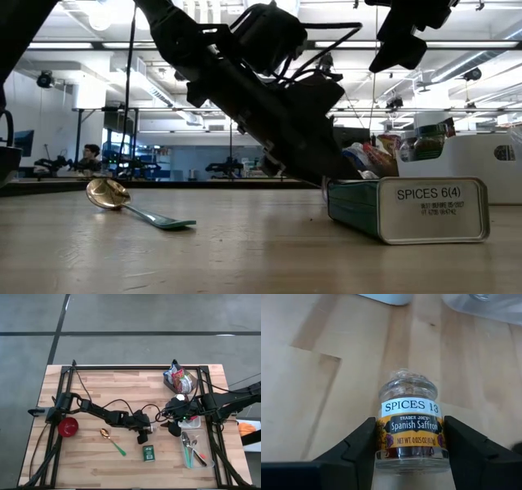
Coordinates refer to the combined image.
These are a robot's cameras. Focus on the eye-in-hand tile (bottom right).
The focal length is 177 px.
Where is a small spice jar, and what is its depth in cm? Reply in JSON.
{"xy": [409, 422], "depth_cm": 8.6}
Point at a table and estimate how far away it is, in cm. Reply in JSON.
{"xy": [283, 387], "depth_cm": 11.7}
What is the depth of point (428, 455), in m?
0.080
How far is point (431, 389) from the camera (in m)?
0.103
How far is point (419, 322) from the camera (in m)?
0.173
